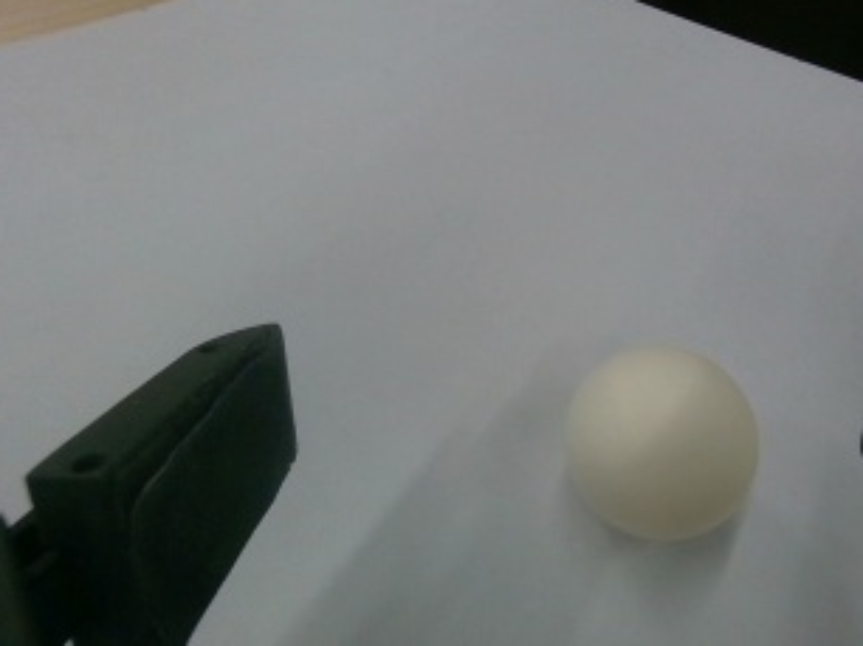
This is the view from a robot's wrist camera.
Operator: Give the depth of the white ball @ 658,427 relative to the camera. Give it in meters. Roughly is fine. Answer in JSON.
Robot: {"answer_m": 0.12}
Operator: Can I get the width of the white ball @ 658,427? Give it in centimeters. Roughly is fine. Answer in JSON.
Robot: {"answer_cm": 4}
